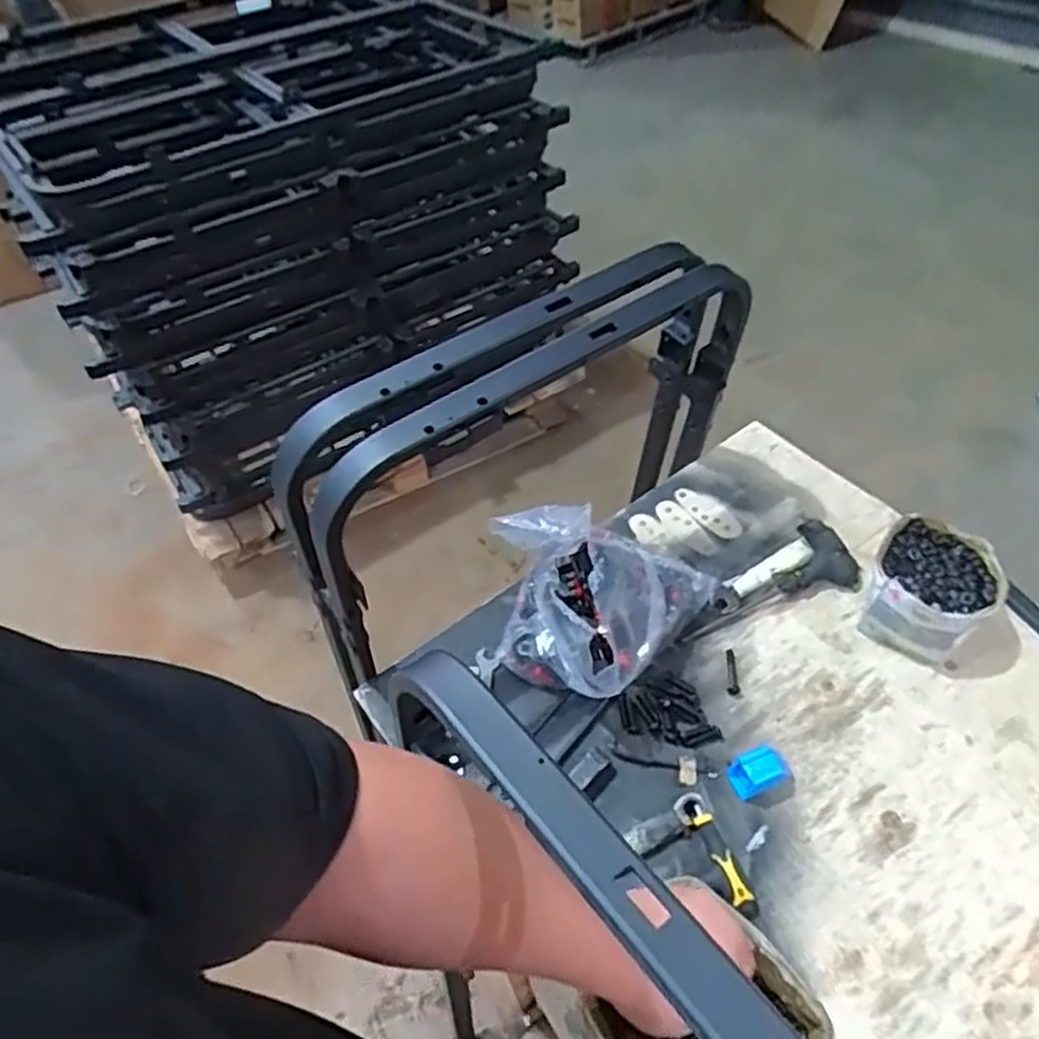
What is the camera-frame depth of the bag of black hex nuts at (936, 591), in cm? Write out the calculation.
Edge pixels: (878, 549), (1003, 607)
Real size across the view ≈ 13.7 cm
Apparent size = √((1003 − 878)² + (607 − 549)²) = 138 px
Focal length ≈ 770 px
Depth = focal length × real size ÷ apparent size = 770 × 13.7 ÷ 138 = 76.4 cm
